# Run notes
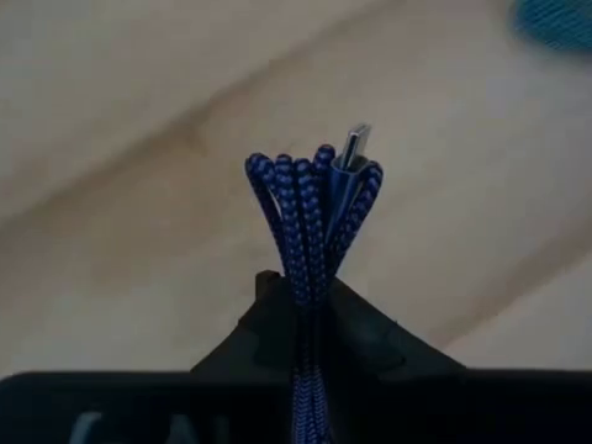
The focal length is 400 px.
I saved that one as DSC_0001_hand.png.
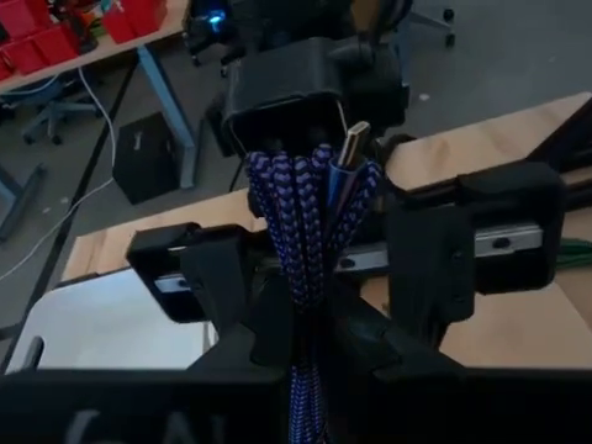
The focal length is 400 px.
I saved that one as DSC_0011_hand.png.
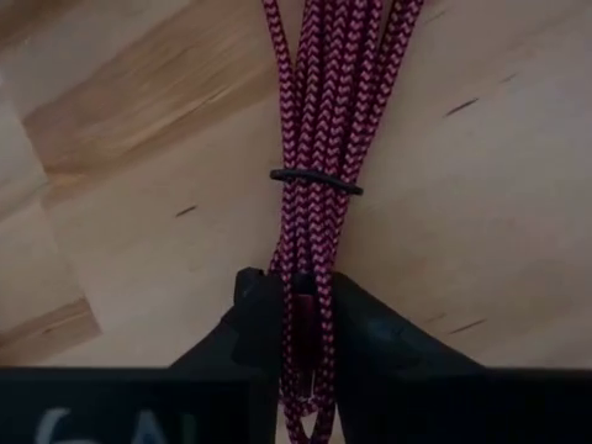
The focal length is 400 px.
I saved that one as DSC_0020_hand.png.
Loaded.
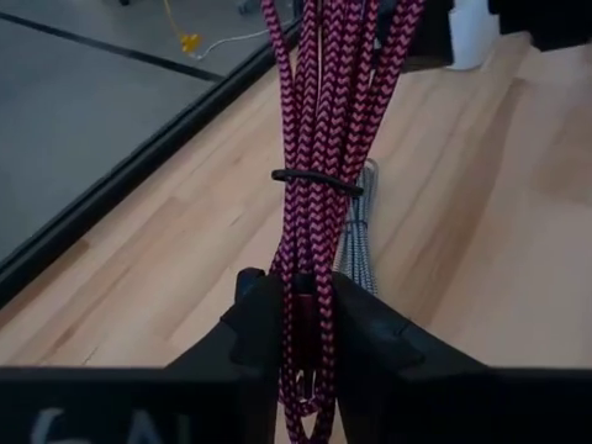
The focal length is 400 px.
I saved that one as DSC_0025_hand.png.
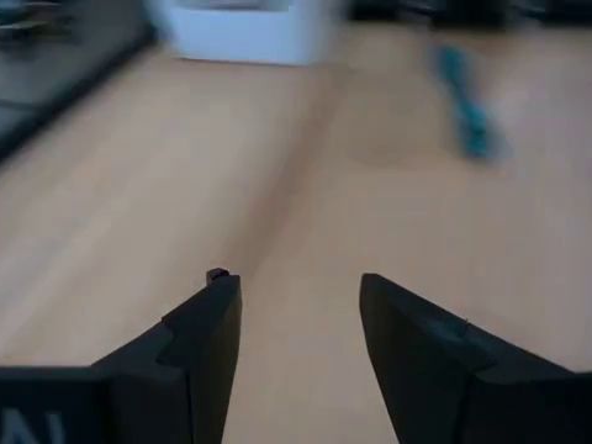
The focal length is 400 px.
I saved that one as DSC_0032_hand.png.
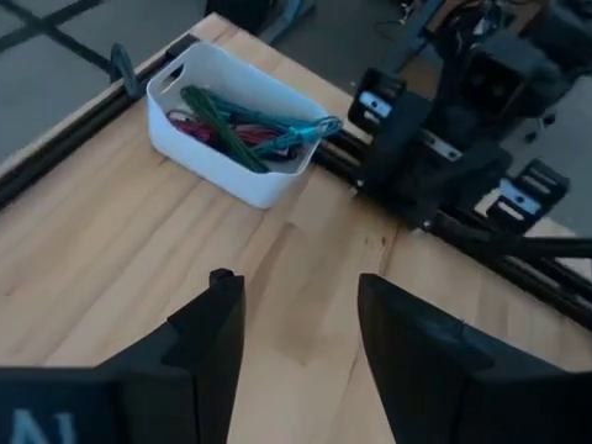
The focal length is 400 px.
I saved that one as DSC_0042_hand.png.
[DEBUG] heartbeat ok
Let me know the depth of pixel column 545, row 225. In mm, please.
686
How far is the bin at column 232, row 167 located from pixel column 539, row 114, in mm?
287
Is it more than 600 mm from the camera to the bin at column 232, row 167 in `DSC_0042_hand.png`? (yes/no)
no
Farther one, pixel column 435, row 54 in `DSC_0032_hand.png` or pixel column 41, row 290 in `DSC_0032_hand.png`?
pixel column 435, row 54 in `DSC_0032_hand.png`
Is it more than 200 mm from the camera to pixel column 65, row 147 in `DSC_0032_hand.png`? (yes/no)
yes
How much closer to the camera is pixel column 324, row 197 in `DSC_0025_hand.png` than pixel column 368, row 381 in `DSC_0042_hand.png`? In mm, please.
322
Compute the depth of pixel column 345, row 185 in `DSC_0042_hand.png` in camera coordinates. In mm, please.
562
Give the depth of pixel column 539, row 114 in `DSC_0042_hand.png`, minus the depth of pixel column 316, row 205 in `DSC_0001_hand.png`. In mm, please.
231
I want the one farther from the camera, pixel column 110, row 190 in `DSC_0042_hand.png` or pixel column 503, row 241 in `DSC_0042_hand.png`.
pixel column 503, row 241 in `DSC_0042_hand.png`
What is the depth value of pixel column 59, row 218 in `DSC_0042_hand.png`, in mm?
385
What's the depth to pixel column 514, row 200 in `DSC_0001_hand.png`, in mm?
181
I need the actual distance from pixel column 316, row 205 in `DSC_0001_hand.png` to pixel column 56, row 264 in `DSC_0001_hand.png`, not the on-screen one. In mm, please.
110
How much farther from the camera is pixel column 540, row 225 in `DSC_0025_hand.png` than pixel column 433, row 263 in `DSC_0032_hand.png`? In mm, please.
57
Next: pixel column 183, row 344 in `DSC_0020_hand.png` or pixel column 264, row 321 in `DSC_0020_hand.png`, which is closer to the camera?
pixel column 264, row 321 in `DSC_0020_hand.png`
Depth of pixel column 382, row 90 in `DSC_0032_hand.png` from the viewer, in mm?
388
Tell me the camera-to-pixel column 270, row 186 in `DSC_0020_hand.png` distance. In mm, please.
113
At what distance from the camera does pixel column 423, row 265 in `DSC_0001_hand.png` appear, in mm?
175
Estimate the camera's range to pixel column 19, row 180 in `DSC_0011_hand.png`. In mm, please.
2590
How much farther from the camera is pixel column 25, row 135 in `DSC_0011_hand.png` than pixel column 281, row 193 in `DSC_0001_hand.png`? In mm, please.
2898
